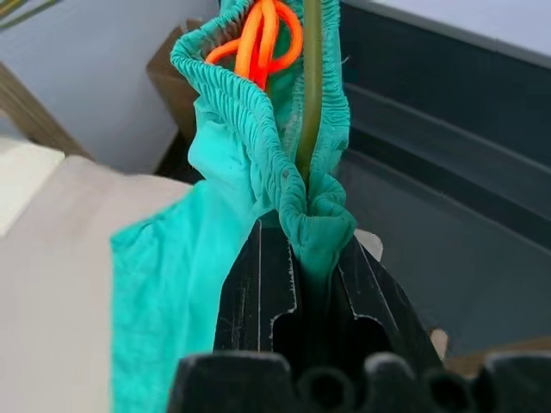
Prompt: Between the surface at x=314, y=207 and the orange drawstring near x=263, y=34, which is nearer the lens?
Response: surface at x=314, y=207

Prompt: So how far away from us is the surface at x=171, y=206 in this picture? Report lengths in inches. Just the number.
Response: 14.7

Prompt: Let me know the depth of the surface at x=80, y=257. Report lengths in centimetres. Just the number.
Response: 35.4

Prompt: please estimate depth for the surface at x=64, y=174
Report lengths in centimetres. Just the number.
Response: 43.1

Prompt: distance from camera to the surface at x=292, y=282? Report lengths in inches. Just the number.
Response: 2.5

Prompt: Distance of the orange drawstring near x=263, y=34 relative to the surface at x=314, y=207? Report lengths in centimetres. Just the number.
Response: 7.3

